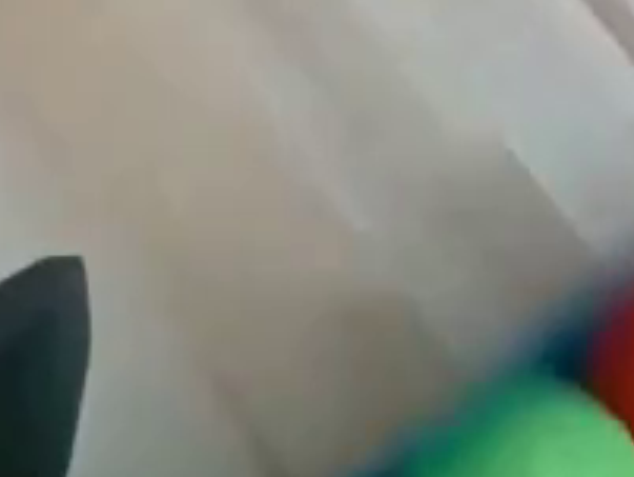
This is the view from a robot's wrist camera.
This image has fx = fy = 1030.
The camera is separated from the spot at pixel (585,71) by 10.1 inches.
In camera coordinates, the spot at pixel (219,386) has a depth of 8.8 inches.
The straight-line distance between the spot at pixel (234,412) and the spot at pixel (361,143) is 2.7 inches.
